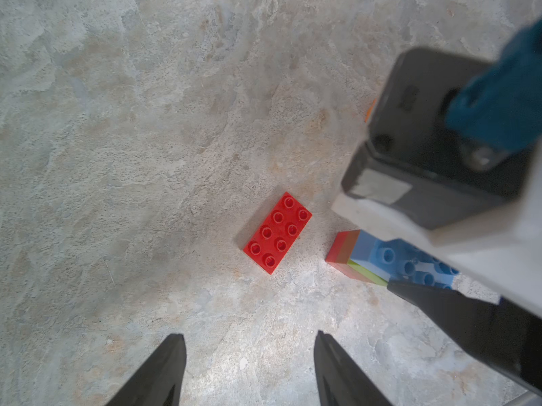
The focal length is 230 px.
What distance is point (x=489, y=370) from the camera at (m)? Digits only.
0.242
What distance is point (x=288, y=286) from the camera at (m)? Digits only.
0.208
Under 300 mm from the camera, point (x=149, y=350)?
yes
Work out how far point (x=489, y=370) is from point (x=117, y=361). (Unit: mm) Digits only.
353
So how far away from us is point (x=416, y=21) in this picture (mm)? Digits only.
290
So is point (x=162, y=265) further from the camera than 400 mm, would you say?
no
